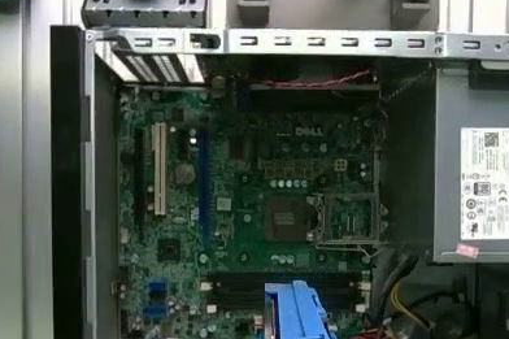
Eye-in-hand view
| the motherboard - width | 25 centimetres. |
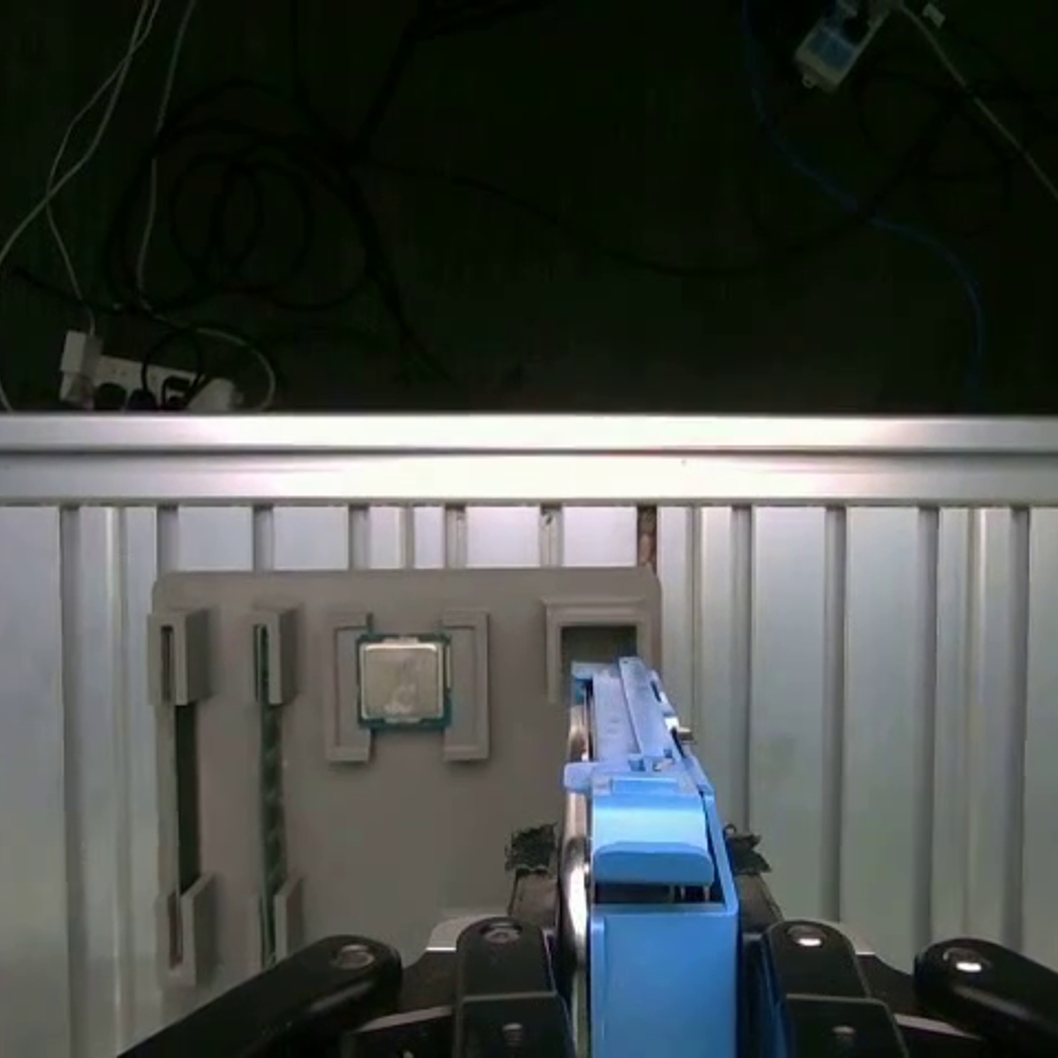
| the processor chip - width | 3 centimetres. |
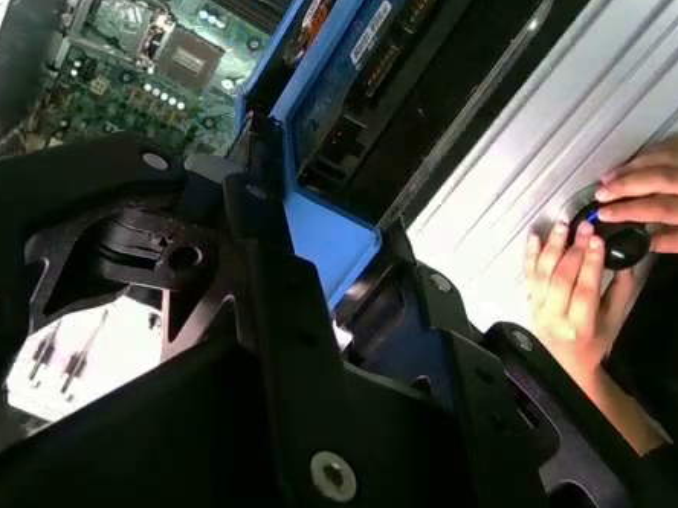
| the square chip at (188, 60) - width | 4 centimetres. |
